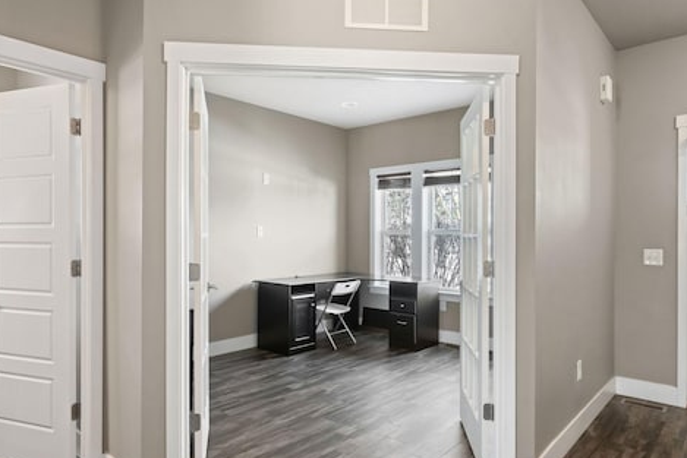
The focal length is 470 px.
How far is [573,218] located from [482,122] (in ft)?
3.07

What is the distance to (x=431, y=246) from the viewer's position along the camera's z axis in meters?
5.89

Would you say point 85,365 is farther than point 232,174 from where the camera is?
No

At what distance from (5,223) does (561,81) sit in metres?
3.23

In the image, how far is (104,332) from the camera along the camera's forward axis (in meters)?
2.45

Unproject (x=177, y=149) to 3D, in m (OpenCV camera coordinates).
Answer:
(-0.75, -0.36, 2.19)

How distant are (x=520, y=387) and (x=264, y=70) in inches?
78.2

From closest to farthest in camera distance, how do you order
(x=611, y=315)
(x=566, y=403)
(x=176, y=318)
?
(x=176, y=318) → (x=566, y=403) → (x=611, y=315)

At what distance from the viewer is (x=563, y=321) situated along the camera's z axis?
2.62 metres

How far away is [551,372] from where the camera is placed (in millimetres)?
2477

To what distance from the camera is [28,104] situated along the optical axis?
2.63 m

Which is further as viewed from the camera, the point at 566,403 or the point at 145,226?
the point at 566,403

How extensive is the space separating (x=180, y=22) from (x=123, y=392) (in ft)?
5.83

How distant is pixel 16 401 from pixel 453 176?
459 cm

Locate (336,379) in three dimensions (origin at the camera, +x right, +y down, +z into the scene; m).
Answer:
(-0.06, 1.35, 4.11)

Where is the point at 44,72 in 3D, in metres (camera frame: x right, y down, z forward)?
(-1.42, -0.74, 2.35)

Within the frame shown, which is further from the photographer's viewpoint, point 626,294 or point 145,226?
point 626,294

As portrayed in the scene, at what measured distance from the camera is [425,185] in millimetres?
5865

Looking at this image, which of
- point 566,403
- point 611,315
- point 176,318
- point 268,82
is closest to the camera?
point 176,318

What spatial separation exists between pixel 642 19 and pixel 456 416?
3084 millimetres

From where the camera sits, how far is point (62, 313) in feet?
8.13

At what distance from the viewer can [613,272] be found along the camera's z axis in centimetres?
365

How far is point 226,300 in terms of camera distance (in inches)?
202
